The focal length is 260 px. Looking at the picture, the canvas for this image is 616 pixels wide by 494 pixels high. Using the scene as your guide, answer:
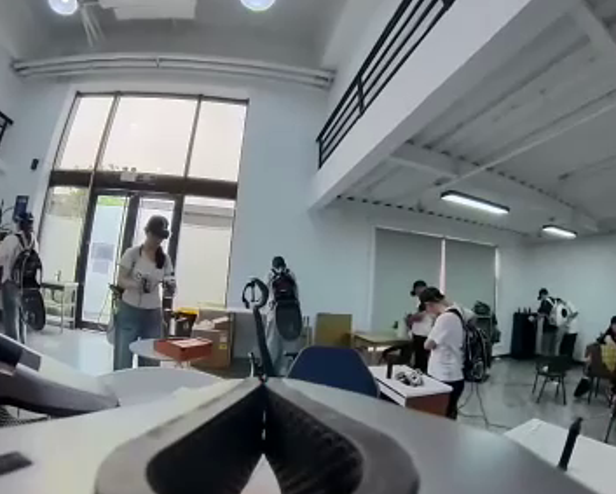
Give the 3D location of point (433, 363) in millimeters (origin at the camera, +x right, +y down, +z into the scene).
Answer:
(963, 867, 1842)

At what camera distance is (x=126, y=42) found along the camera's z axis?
11.112 ft

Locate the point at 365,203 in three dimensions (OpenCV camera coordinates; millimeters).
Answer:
(984, -735, 4464)

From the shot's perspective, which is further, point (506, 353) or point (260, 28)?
point (506, 353)

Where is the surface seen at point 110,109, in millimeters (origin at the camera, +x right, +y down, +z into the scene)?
(-3499, -2564, 3675)

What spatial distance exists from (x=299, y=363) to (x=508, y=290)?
5804 millimetres

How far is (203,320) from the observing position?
10.708 feet

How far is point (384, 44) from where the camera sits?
2427 millimetres

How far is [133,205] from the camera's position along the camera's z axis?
12.170 ft

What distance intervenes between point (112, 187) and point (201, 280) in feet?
7.158

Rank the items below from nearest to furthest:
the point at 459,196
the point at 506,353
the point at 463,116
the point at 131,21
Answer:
the point at 463,116
the point at 459,196
the point at 131,21
the point at 506,353

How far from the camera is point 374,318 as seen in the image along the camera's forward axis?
4.268m

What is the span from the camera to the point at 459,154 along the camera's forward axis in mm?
2606

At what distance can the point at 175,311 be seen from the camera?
3476 mm

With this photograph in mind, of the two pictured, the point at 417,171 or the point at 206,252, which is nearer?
the point at 417,171

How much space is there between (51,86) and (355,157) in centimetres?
566.4

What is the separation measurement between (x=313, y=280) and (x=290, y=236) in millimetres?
763

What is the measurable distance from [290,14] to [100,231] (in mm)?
4916

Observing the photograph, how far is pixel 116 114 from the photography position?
12.260 feet

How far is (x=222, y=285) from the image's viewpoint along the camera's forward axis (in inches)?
157.34

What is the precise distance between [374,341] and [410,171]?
7.292 feet

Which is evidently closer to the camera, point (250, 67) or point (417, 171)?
point (417, 171)

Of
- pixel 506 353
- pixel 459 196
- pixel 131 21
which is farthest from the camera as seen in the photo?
pixel 506 353
